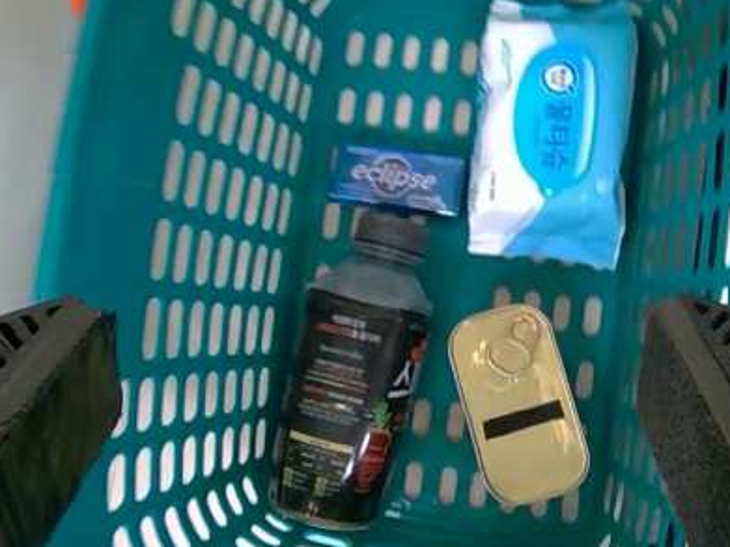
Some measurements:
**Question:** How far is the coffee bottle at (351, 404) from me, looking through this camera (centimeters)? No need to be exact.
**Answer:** 37

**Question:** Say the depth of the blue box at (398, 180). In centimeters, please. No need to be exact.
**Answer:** 42

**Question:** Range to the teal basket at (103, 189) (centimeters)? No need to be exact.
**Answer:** 27

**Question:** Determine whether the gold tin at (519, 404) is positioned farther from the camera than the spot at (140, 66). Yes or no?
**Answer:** yes

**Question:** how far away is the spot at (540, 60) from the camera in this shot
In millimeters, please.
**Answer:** 379

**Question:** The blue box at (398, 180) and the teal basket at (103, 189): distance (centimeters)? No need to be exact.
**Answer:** 19

